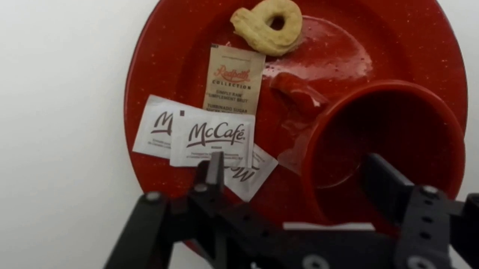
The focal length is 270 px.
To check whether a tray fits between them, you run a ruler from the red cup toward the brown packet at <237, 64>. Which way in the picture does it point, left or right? Left.
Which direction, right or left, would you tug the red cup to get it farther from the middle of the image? Right.
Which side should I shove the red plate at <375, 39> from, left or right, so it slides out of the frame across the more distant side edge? Right.
